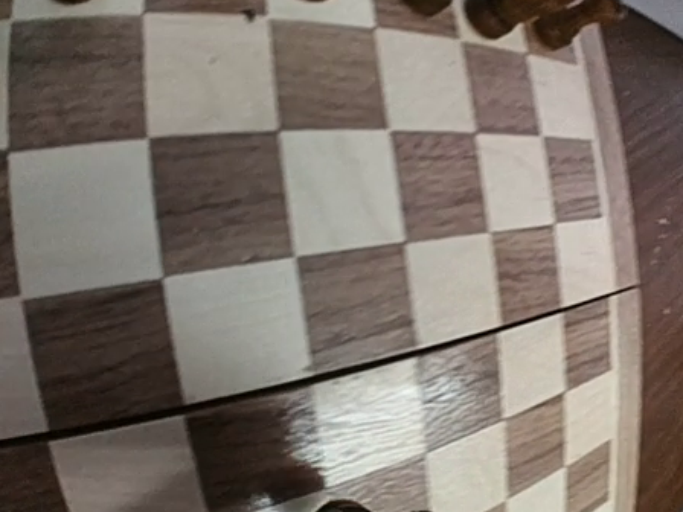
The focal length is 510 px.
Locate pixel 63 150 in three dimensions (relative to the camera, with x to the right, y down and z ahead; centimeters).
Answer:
(-5.8, -2.2, 9.5)

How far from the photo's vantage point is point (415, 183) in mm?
135

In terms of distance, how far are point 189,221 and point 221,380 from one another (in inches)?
1.38

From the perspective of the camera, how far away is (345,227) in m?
0.12

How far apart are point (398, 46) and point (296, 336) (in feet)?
0.27

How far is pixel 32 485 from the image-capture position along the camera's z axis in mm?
88

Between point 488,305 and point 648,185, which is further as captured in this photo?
point 648,185

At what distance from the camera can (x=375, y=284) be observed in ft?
0.42

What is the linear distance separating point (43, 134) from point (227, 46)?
0.05 meters

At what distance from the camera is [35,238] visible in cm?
9.2

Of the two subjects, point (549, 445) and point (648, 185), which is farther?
point (648, 185)

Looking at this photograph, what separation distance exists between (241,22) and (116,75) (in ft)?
0.11

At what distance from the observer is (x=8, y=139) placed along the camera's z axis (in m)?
0.09

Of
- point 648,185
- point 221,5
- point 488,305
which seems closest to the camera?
point 221,5

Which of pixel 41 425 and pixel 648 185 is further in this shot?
pixel 648 185

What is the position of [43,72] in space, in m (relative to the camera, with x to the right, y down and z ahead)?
(-0.064, -0.039, 0.093)

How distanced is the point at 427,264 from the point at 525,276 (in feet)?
0.13

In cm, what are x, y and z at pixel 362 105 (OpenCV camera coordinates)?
(0.5, -3.9, 12.8)

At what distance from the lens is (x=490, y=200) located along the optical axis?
0.482 ft

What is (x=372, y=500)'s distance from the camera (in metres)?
0.12

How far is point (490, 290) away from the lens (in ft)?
0.48

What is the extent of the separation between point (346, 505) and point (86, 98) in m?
0.11

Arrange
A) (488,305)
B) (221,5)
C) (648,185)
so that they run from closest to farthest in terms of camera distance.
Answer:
(221,5), (488,305), (648,185)
